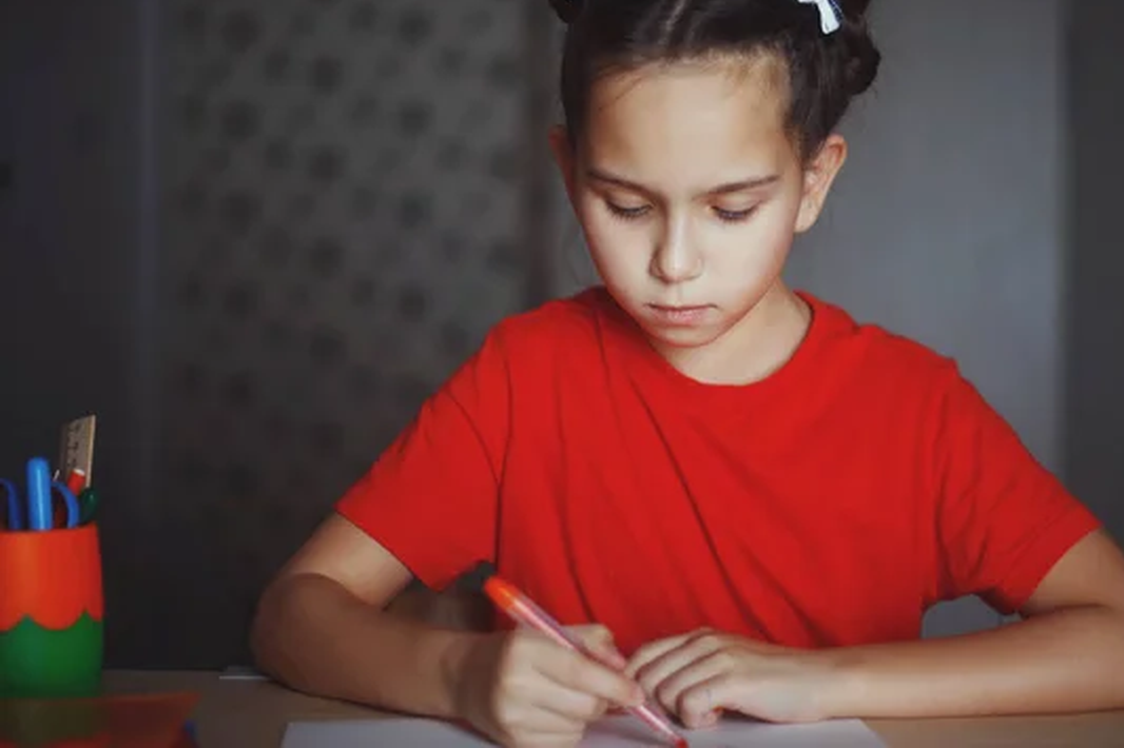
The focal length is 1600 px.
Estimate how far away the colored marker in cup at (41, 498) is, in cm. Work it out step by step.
Endpoints: (39, 456), (40, 530)
True size ≈ 4.8 cm
Size in the image = √((40 − 39)² + (530 − 456)²) = 74 px
Distance from the camera = focal length × true size ÷ size in the image = 1600 × 4.8 ÷ 74 = 103.8 cm
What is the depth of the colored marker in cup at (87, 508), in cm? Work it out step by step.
Endpoints: (86, 487), (90, 522)
True size ≈ 2.4 cm
Size in the image = √((90 − 86)² + (522 − 487)²) = 35 px
Distance from the camera = focal length × true size ÷ size in the image = 1600 × 2.4 ÷ 35 = 109.7 cm
